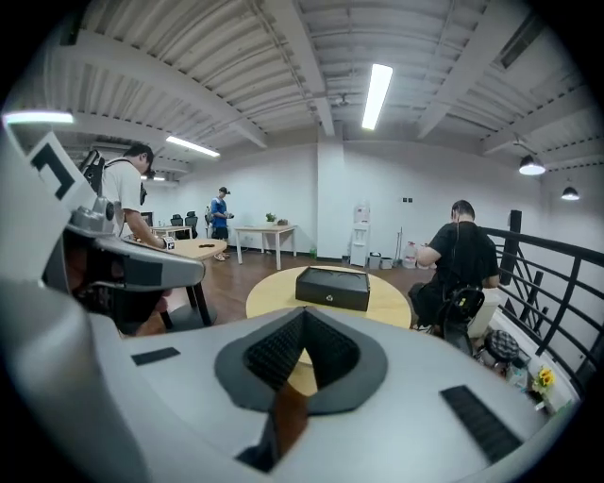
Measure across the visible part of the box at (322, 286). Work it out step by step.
True span ≈ 23.2 cm
Opposite edges: (295, 284), (369, 292)
Span in the image = √((369 − 295)² + (292 − 284)²) = 74 px
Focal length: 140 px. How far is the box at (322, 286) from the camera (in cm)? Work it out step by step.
Depth = focal length × true span ÷ span in the image = 140 × 23.2 ÷ 74 = 43.9 cm
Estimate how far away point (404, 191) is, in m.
2.403
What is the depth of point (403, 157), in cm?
227.6
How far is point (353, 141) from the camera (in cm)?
254.5
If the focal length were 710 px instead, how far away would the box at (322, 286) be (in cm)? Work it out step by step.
Depth = focal length × true span ÷ span in the image = 710 × 23.2 ÷ 74 = 222.6 cm
